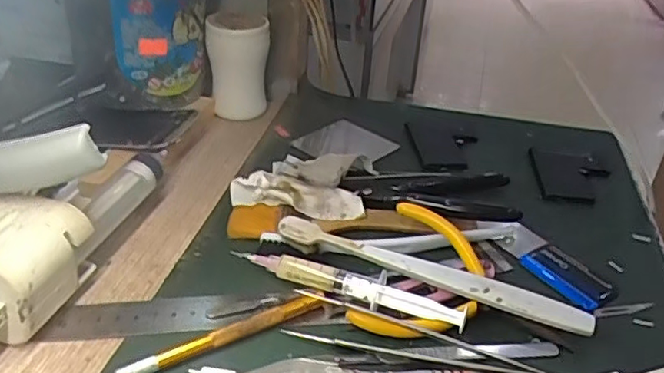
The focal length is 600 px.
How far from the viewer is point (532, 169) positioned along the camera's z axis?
476 millimetres

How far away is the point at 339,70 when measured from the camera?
564 millimetres

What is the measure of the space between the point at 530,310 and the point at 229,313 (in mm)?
165

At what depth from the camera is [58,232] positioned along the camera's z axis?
311 millimetres

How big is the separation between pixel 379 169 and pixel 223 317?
0.591 feet

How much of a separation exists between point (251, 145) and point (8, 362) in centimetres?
24.6

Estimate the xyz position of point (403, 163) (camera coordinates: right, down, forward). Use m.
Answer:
(0.056, -0.019, 0.474)

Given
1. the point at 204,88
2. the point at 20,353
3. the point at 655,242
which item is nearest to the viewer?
the point at 20,353

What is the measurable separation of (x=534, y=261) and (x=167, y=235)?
23.7 cm

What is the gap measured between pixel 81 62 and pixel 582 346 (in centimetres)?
42.5

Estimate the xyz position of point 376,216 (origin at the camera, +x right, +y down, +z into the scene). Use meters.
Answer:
(0.031, 0.020, 0.408)

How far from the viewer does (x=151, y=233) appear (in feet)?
1.29

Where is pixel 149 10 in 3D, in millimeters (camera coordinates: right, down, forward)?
(-138, -133, 453)

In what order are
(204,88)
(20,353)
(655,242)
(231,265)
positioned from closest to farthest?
1. (20,353)
2. (231,265)
3. (655,242)
4. (204,88)

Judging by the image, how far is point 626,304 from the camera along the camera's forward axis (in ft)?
1.16

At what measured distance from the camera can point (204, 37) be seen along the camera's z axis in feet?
1.67

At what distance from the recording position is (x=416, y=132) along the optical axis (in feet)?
1.71

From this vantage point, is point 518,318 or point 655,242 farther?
point 655,242

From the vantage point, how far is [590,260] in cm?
38.6

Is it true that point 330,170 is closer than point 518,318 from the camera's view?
No

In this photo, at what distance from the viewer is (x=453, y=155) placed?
0.48 meters

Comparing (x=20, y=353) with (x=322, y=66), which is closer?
(x=20, y=353)
